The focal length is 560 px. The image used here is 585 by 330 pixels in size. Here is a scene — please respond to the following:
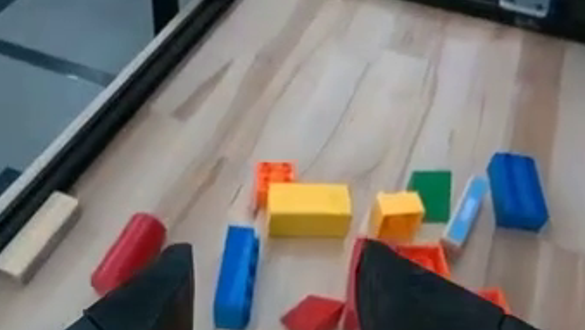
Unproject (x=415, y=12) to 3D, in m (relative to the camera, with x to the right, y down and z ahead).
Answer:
(0.138, -0.175, 0.670)

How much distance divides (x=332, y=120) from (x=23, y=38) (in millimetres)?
1877

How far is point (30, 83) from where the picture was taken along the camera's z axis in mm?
1848

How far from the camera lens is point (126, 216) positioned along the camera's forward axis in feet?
1.418

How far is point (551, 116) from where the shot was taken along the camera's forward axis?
22.24 inches

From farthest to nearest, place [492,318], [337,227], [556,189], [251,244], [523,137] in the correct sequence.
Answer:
[523,137]
[556,189]
[337,227]
[251,244]
[492,318]

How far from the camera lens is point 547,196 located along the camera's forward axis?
493 millimetres

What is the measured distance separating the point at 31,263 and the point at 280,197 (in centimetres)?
18.8

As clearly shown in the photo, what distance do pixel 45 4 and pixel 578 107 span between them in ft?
7.083

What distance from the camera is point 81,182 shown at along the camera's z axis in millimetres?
450

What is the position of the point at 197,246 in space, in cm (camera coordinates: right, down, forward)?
(-7.3, 6.2, 42.1)

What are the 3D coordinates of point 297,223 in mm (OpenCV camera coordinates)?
(2, 44, 426)

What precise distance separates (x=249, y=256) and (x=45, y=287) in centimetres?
14.9

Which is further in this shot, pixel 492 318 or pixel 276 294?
pixel 276 294

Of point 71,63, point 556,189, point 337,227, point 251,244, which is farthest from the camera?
point 71,63

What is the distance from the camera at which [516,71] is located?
609 mm

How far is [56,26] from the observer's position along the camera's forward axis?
2089 millimetres

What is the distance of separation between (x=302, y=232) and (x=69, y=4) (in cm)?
212.6

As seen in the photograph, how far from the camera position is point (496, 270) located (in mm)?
436

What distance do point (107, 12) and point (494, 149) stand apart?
198.8cm

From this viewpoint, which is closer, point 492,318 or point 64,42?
point 492,318

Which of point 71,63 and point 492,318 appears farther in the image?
point 71,63

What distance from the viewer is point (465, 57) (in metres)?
0.619
